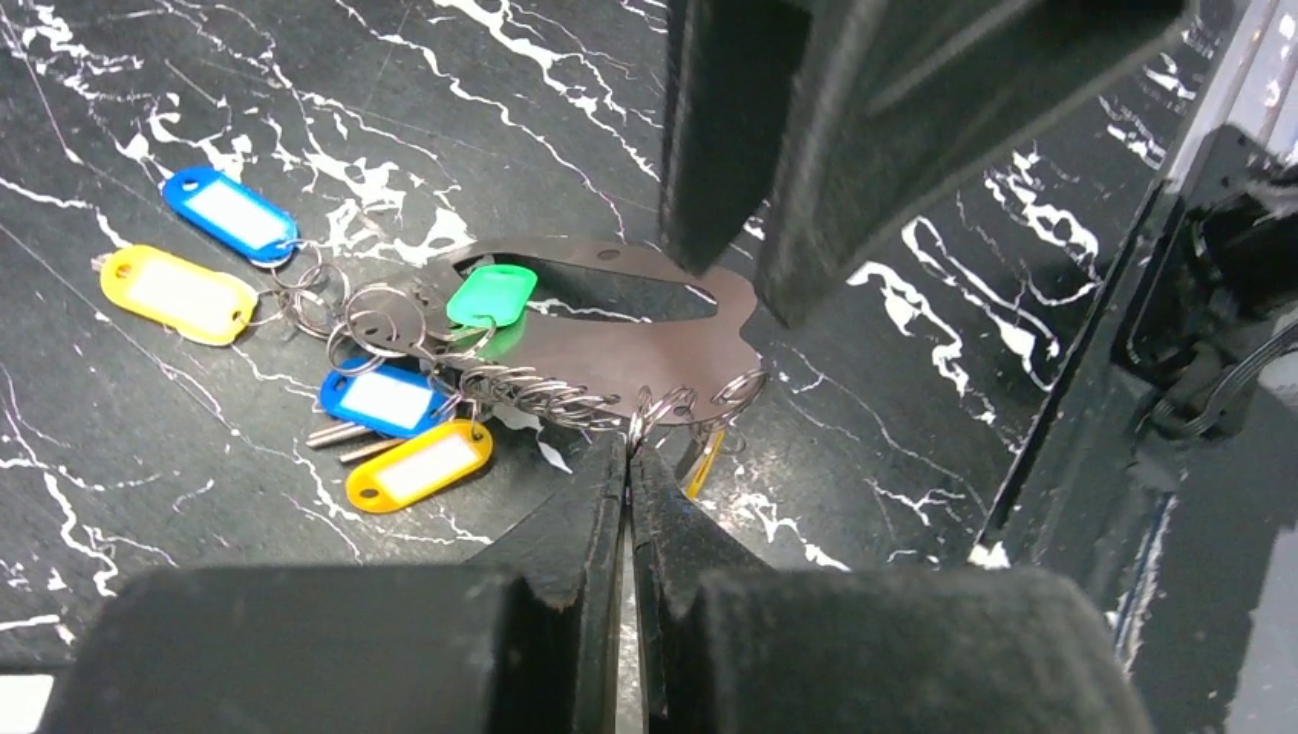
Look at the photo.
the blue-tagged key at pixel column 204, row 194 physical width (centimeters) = 2.1
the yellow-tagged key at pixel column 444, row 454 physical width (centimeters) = 1.9
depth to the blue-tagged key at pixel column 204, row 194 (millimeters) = 231
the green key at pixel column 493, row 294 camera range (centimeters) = 20.3
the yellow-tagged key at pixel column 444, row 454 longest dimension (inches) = 1.9
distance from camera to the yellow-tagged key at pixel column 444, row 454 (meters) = 0.218
